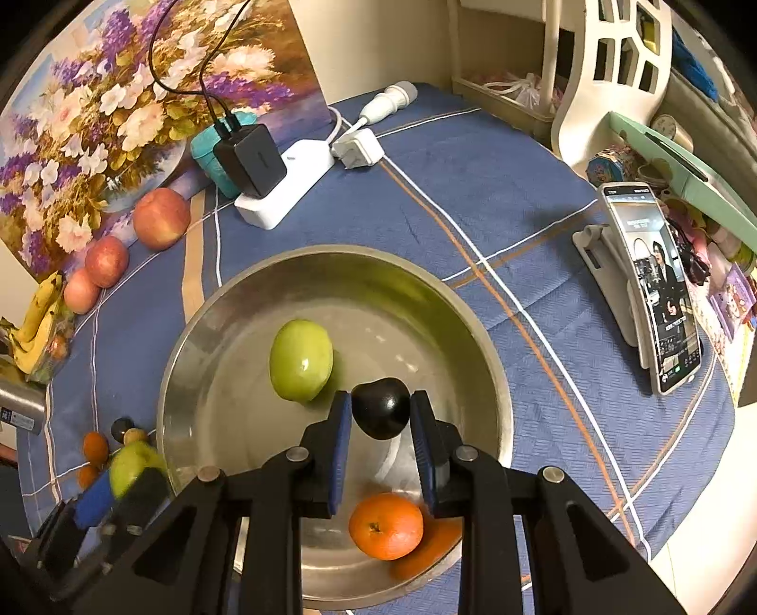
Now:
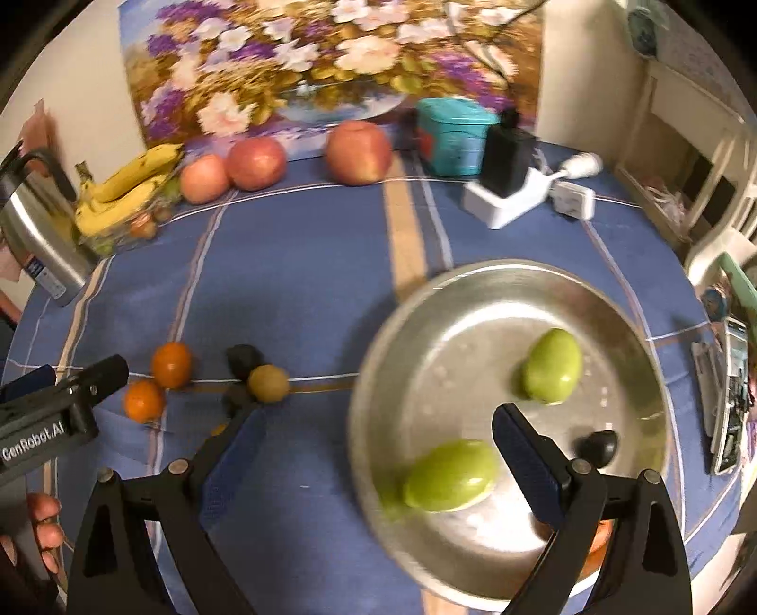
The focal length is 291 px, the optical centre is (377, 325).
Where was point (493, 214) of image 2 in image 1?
[260, 217]
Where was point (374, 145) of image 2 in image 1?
[162, 210]
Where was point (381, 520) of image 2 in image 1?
hidden
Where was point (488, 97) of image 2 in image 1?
[257, 94]
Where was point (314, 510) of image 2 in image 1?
hidden
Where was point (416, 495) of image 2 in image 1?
hidden
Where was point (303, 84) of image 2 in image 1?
[109, 180]
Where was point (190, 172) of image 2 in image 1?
[68, 292]
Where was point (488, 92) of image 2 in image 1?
[255, 91]
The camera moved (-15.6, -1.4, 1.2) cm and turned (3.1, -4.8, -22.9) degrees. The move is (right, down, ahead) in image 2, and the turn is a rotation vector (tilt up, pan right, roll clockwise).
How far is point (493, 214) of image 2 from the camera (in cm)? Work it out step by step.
Same point in image 1: (260, 217)
Lens distortion: too large to triangulate
Estimated depth ≈ 25.0 cm
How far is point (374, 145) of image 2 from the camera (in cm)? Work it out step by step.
Same point in image 1: (162, 210)
Lens distortion: too large to triangulate
Estimated depth ≈ 26.1 cm
